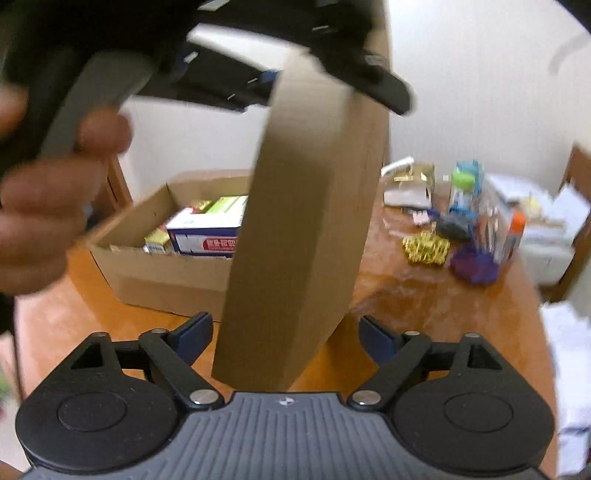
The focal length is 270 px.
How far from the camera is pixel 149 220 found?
0.434m

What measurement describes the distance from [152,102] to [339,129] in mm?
1909

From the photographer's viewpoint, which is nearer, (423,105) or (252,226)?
(252,226)

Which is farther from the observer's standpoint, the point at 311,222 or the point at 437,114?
the point at 437,114

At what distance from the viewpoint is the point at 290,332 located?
0.399 ft

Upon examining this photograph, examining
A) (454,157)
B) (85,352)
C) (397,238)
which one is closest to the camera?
(85,352)

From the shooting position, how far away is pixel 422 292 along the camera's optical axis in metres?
0.322

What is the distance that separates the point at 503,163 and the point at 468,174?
79.1 centimetres

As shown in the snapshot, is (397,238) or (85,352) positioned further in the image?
(397,238)

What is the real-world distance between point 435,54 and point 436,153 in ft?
1.469

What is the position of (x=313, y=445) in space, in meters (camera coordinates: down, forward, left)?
(0.036, 0.042, -0.005)

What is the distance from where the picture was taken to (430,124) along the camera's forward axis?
0.958 m

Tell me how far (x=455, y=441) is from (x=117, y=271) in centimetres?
39.1

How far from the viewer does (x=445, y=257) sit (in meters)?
0.356

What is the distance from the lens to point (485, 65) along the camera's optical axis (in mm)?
678

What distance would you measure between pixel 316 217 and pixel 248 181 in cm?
35.2

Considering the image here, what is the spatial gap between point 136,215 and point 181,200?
0.102 metres

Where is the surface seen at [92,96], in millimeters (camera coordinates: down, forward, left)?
(-55, 67, 68)

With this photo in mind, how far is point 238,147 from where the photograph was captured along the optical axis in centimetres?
142.6

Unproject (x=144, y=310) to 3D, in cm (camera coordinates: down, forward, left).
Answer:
(8.3, 35.9, 20.7)

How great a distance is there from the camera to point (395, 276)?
0.354 meters

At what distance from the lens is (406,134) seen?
3.394 ft

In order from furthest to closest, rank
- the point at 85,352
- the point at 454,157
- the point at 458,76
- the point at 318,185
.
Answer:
the point at 454,157
the point at 458,76
the point at 318,185
the point at 85,352
